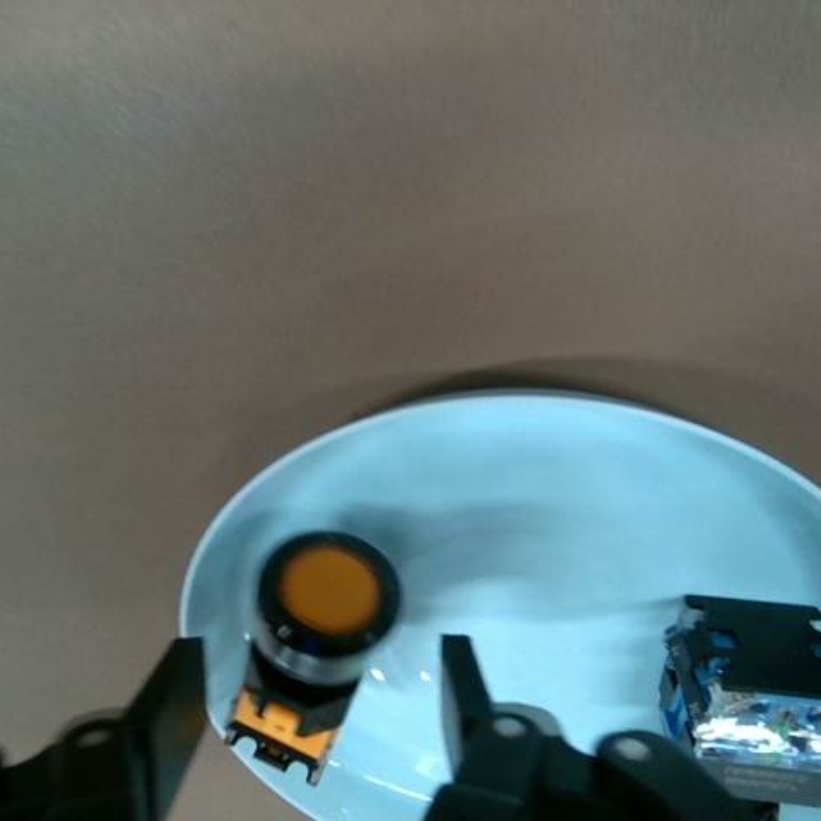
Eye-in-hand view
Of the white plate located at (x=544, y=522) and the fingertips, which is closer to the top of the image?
The white plate located at (x=544, y=522).
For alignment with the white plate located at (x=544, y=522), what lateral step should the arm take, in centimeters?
Right 5.5cm.
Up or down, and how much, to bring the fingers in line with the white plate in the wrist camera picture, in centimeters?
Up 3.6cm.
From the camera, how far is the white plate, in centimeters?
16.6cm.
